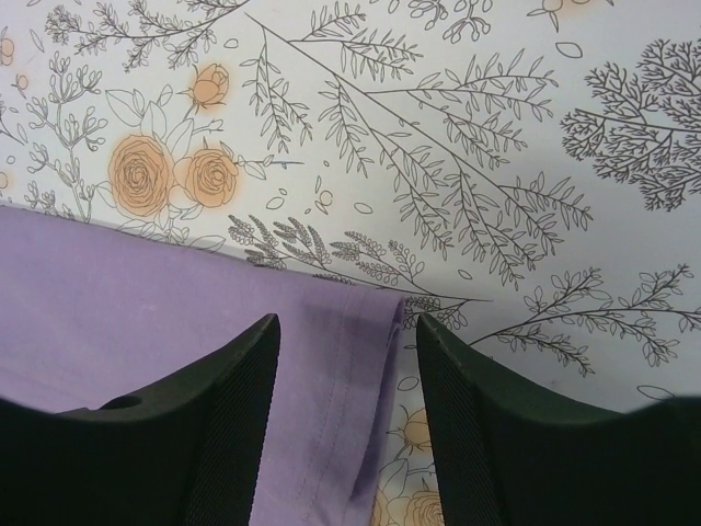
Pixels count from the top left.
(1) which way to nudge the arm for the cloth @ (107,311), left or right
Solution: The cloth @ (107,311)? left.
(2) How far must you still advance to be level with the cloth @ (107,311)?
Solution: 4.0 centimetres or so.
